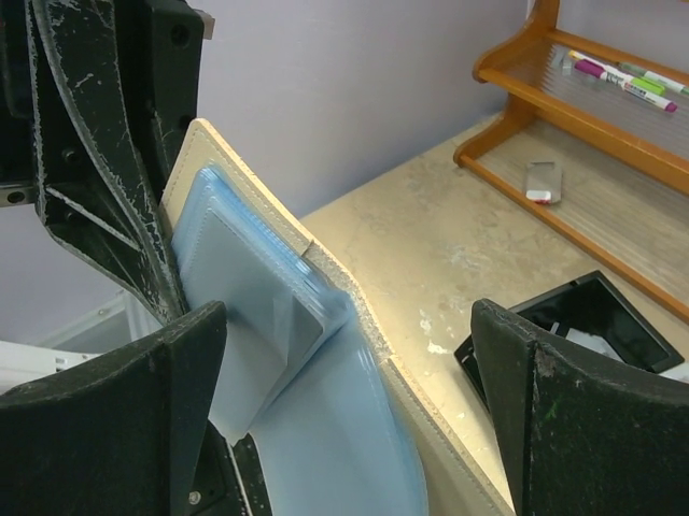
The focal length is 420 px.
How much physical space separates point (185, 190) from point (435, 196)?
1.910 feet

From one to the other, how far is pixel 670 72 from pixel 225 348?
60.8 cm

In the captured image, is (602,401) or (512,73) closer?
(602,401)

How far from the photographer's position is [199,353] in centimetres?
12.0

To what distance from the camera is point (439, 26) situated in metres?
0.648

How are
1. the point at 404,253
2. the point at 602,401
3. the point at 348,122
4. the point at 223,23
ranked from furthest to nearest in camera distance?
the point at 348,122 > the point at 404,253 > the point at 223,23 > the point at 602,401

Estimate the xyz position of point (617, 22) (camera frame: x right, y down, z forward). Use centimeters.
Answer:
(34.8, -31.7, 54.7)

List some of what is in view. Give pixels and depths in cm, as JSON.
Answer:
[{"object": "black bin", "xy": [587, 321], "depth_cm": 49.8}, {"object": "pale card", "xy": [258, 349], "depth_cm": 14.5}, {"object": "sleeves", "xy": [323, 430], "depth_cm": 13.8}]

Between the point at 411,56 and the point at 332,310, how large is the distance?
2.104ft

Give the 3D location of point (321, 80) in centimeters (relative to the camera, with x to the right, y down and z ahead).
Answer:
(-4.4, -26.9, 61.6)

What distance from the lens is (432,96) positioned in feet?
2.376

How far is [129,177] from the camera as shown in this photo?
5.98 inches

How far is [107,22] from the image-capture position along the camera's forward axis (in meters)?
0.135

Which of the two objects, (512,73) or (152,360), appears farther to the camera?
(512,73)

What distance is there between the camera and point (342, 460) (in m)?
0.134

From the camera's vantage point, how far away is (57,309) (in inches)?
26.21

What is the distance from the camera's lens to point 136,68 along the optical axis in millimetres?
156

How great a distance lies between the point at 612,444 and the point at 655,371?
0.408 meters
